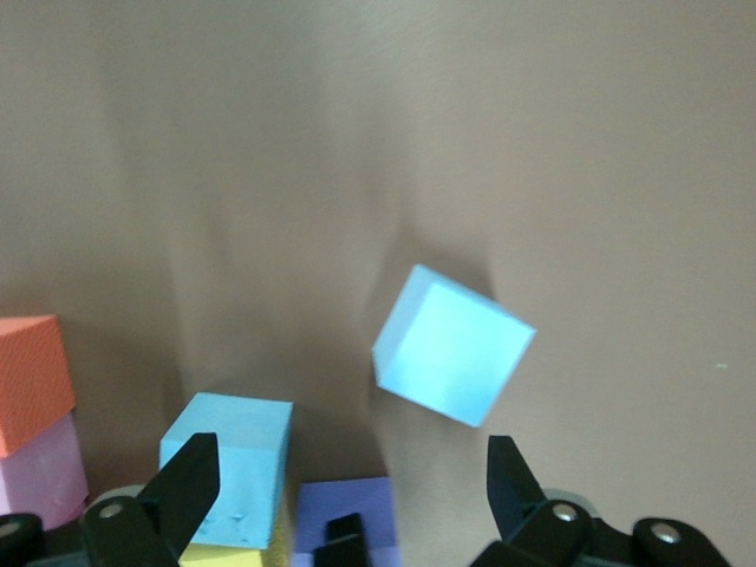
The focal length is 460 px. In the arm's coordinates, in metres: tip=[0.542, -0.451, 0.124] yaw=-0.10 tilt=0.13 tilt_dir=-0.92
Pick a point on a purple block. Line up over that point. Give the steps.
Purple block: at (343, 495)
Going straight down, the gripper lands at: (347, 350)
Gap right in the picture ≈ -0.006 m
Gap up in the picture ≈ -0.092 m
Picture right, in the arm's axes = (cos(yaw), sin(yaw)) = (cos(-0.10), sin(-0.10)) = (0.995, -0.100)
Picture up, in the arm's axes = (-sin(yaw), cos(yaw)) = (0.100, 0.995)
Move = gap right × picture right + gap up × picture up = -0.006 × (0.995, -0.100) + (-0.092) × (0.100, 0.995) = (-0.015, -0.091) m
Goal = tip + move = (0.542, -0.451) + (-0.015, -0.091) = (0.527, -0.542) m
Length of the move = √((-0.015)² + (-0.091)²) = 0.092 m
Lined up to begin with (within 0.02 m)? 0.092 ≥ 0.02, so no
